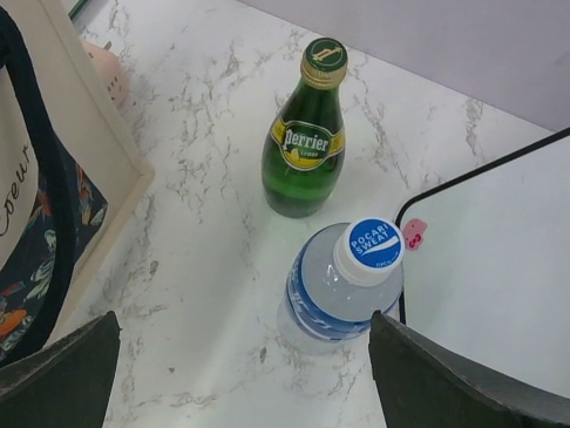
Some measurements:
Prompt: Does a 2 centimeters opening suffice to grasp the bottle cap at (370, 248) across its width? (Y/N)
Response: N.

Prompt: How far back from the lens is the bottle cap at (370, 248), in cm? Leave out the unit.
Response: 21.3

